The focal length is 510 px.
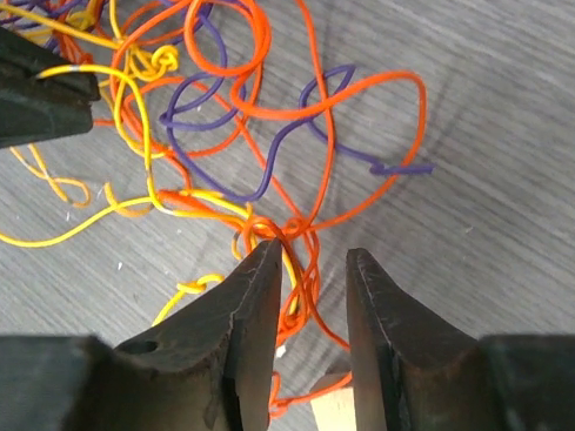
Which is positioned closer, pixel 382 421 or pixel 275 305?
pixel 382 421

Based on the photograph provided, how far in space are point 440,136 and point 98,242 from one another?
0.153m

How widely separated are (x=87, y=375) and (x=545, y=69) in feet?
0.474

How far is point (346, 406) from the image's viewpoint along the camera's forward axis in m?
0.168

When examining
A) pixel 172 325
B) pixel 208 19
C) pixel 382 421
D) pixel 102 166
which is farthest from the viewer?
pixel 102 166

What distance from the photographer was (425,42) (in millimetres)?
152

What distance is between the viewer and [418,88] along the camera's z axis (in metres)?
0.155

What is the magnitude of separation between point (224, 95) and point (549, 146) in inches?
4.40

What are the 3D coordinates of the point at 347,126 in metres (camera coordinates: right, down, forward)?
(0.020, -0.030, 0.168)

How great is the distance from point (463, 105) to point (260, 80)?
7.1 cm

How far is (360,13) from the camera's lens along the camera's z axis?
160mm

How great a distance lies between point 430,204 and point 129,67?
0.369 ft

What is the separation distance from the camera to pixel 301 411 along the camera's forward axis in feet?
0.634

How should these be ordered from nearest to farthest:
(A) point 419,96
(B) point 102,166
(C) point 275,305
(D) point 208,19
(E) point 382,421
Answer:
(E) point 382,421, (C) point 275,305, (A) point 419,96, (D) point 208,19, (B) point 102,166

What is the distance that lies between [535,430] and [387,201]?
13.8cm

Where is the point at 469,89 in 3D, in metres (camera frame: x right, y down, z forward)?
(0.055, -0.038, 0.149)

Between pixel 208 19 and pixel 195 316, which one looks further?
pixel 208 19

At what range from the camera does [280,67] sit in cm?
17.5

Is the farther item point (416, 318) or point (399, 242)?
point (399, 242)

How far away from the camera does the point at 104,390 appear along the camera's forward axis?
0.039m

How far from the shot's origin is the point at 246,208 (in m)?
0.189

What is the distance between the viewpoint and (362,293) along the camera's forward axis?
0.341ft

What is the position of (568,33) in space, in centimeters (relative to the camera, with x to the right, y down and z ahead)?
(7.9, -5.1, 13.5)
